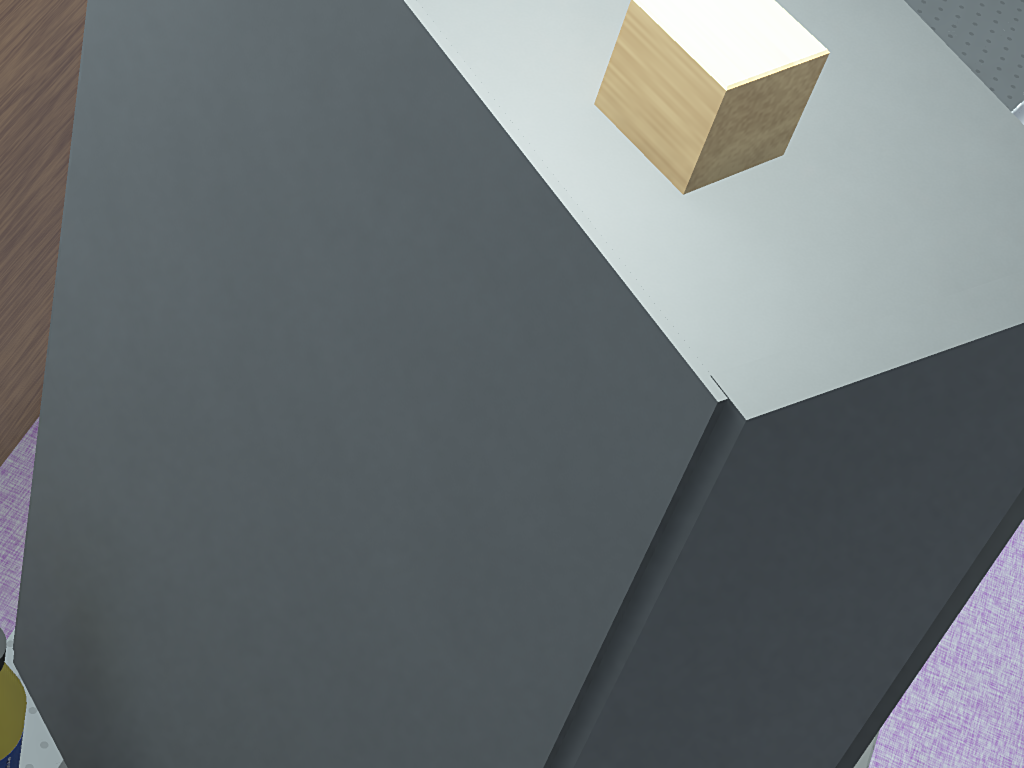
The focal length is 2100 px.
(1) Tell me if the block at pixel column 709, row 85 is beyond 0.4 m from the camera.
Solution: Yes
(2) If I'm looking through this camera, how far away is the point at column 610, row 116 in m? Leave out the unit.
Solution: 0.64
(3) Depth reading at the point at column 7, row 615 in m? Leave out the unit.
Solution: 2.09
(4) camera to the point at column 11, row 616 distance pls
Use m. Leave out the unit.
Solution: 2.09
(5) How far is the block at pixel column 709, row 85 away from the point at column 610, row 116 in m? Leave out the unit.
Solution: 0.05
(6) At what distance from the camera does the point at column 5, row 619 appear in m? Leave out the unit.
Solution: 2.09
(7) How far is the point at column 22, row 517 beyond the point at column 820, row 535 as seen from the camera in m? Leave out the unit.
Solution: 1.51
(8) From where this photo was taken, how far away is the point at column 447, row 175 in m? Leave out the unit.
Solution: 0.66
